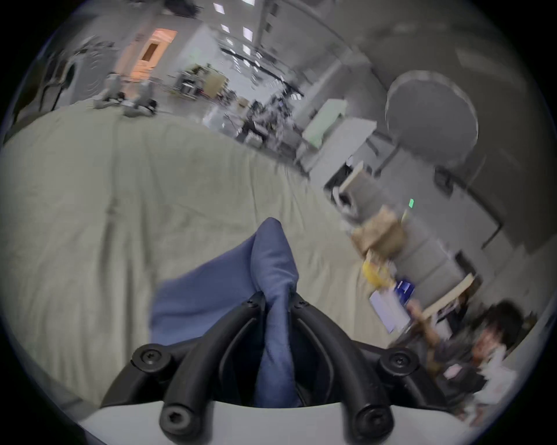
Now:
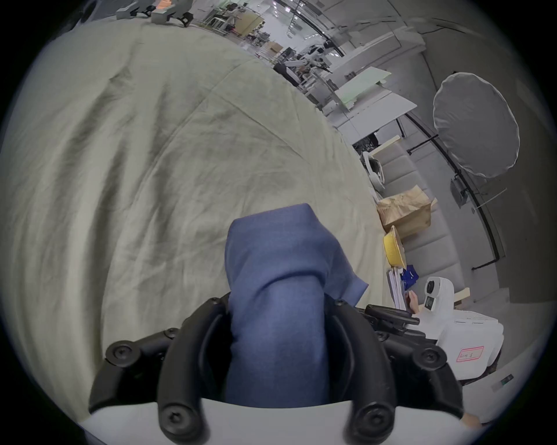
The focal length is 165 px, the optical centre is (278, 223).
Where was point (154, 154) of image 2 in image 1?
[146, 264]
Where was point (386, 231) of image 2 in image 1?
[364, 257]
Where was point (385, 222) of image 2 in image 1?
[362, 249]
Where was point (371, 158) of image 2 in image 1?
[341, 193]
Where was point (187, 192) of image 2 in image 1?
[170, 282]
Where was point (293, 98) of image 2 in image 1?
[250, 169]
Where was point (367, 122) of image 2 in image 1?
[337, 156]
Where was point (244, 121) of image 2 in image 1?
[201, 220]
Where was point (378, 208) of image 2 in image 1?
[353, 238]
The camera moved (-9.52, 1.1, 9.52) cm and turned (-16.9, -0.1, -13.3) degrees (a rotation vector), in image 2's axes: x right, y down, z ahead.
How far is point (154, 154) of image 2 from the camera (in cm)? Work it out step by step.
Same point in image 1: (146, 264)
Lens distortion: too large to triangulate
Depth ≈ 9.5 cm
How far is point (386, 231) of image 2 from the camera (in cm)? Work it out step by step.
Same point in image 1: (364, 257)
Lens distortion: too large to triangulate
Depth ≈ 64.8 cm
